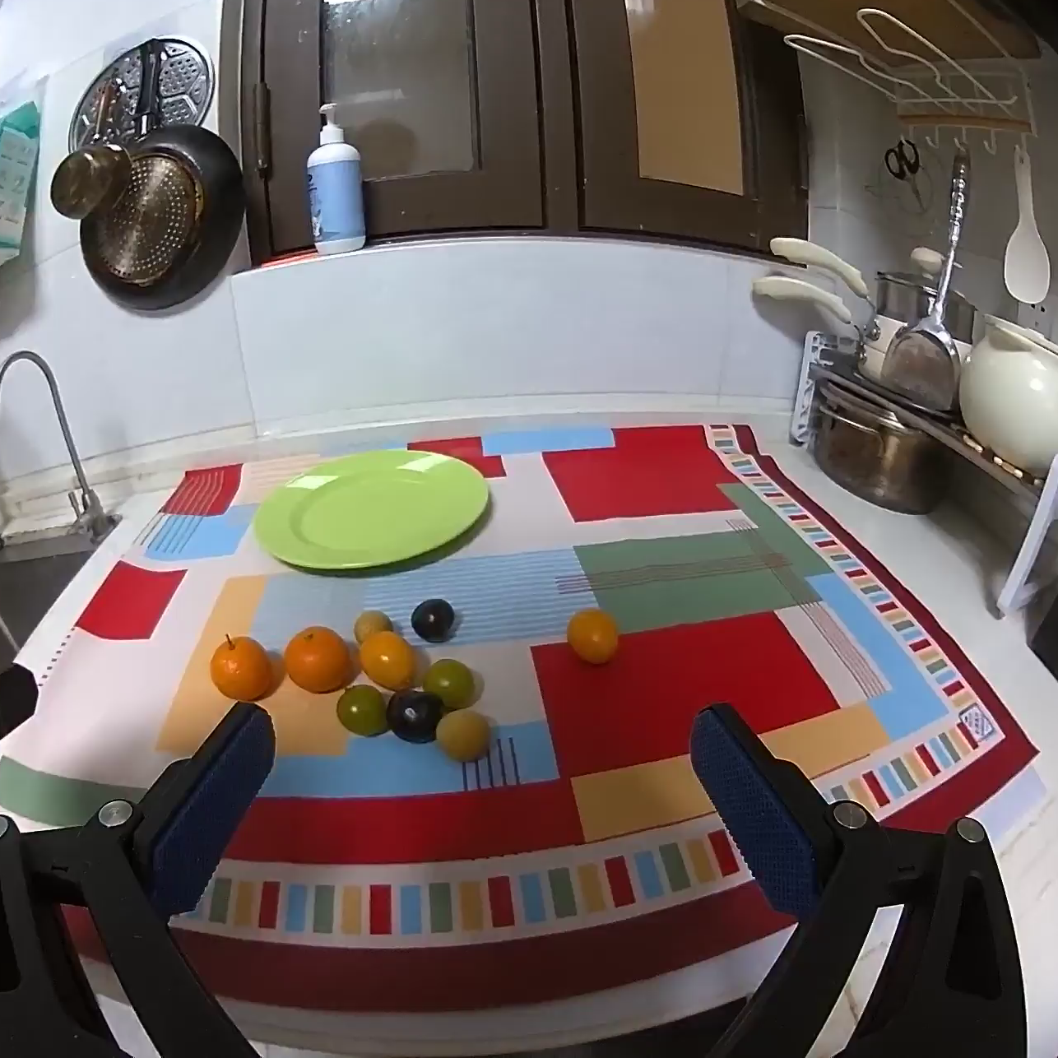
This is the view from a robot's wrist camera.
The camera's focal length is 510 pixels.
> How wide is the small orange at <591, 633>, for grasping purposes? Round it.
3 cm
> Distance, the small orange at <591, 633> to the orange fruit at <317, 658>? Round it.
16 cm
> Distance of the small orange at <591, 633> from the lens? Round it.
29 cm
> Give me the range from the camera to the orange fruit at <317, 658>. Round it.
28 cm
